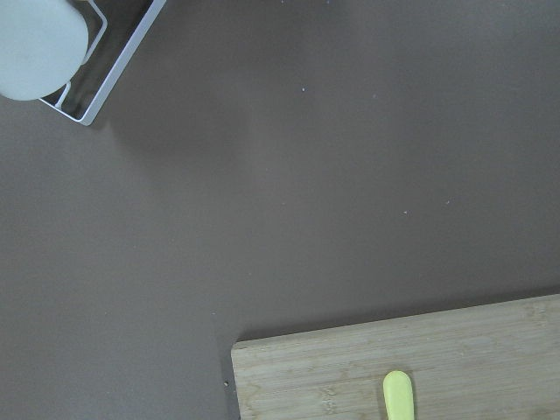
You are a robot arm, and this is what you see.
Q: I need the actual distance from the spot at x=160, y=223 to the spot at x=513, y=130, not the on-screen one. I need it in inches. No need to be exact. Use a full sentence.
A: As the crow flies, the spot at x=160, y=223 to the spot at x=513, y=130 is 12 inches.
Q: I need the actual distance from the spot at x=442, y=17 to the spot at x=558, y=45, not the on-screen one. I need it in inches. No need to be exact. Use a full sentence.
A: As the crow flies, the spot at x=442, y=17 to the spot at x=558, y=45 is 4 inches.
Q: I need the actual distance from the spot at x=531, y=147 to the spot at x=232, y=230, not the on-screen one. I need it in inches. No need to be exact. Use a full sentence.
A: As the crow flies, the spot at x=531, y=147 to the spot at x=232, y=230 is 10 inches.
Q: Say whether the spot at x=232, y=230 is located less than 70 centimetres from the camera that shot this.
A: Yes
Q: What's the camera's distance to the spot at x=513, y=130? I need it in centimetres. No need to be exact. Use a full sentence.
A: The camera sees the spot at x=513, y=130 at a depth of 34 centimetres.
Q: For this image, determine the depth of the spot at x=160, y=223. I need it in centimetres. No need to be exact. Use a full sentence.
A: From the viewpoint of this photo, the spot at x=160, y=223 is 35 centimetres away.
